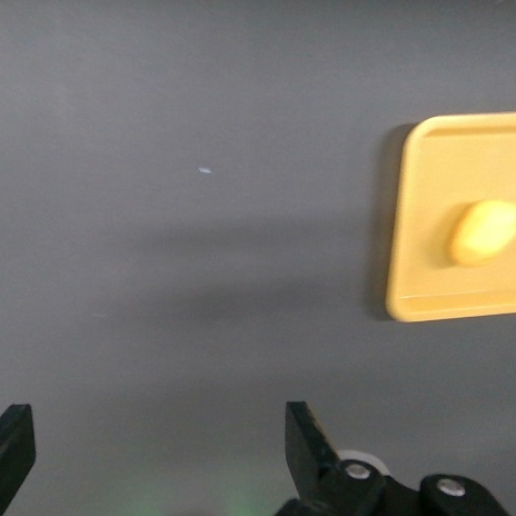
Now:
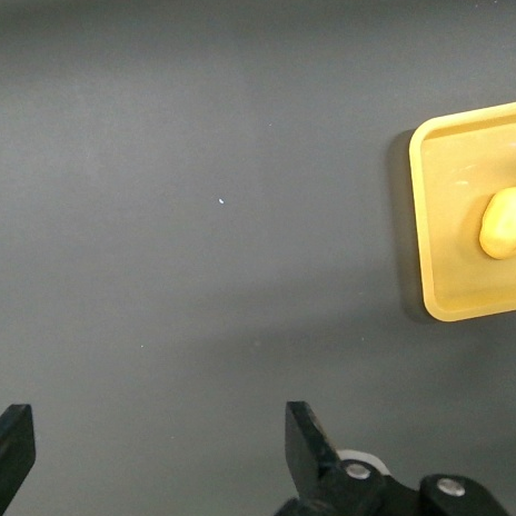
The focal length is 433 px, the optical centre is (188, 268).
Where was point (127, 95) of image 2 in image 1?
[115, 30]
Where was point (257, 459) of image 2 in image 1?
[203, 434]
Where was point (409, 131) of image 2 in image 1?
[409, 125]
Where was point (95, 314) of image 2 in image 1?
[50, 275]
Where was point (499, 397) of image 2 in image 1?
[435, 393]
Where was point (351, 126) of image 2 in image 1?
[353, 110]
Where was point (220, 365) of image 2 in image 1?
[179, 341]
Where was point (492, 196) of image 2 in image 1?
[471, 205]
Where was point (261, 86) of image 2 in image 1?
[268, 48]
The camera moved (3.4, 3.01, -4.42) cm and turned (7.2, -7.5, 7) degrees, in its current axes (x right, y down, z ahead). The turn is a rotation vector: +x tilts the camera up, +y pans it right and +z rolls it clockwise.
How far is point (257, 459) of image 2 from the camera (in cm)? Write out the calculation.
Match in image 1: (203, 434)
Lens distortion: small
Corrected for the turn = (203, 434) rotated by (-7.2, 7.5, -7) degrees = (288, 496)
Shift in y = 496 - 459 = 37 px
Pixels from centre = 496 - 268 = 228 px
Depth = (focal length × move down - pixels from centre × move ahead) / shift = (433 × 3.01 - 228 × (-4.42)) / 37 = (1303.33 - (-1007.76)) / 37 = 2311.09 / 37 = 62.5 cm
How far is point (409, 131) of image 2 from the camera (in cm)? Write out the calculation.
Match in image 1: (409, 125)
Lens distortion: small
Corrected for the turn = (409, 125) rotated by (-7.2, 7.5, -7) degrees = (458, 145)
Shift in x = 458 - 409 = 49 px
Pixels from centre = 458 - 188 = 270 px
Depth = (focal length × move right - pixels from centre × move ahead) / shift = (433 × 3.4 - 270 × (-4.42)) / 49 = (1472.2 - (-1193.4)) / 49 = 2665.6 / 49 = 54.4 cm
